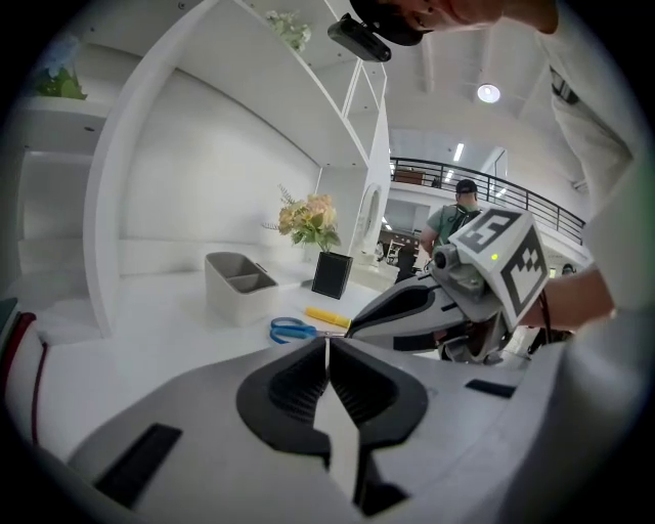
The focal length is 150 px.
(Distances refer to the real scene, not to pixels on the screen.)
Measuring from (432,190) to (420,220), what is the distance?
2.861 feet

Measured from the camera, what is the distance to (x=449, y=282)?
4.87 inches

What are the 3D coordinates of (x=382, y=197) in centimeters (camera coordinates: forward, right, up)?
(185.9, 71.5, 85.0)

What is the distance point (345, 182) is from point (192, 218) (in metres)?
0.600

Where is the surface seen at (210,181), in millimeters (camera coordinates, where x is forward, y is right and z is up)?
(337, -321, 222)

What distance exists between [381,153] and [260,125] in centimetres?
143.2

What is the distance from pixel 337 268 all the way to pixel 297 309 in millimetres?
160

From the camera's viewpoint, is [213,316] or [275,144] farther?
[275,144]

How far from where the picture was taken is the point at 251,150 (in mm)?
403

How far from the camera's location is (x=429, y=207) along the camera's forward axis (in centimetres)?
343.6

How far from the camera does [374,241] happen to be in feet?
6.841

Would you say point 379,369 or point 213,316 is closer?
point 379,369

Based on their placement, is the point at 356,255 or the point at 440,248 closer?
the point at 440,248

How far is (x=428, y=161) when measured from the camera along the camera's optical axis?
11.080 ft

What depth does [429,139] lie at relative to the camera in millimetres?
3197

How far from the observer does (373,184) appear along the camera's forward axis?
138.1 cm

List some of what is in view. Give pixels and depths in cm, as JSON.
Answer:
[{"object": "grey organiser box", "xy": [236, 278], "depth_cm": 24.5}, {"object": "scissors", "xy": [293, 331], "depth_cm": 23.0}]

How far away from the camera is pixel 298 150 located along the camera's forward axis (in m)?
0.564
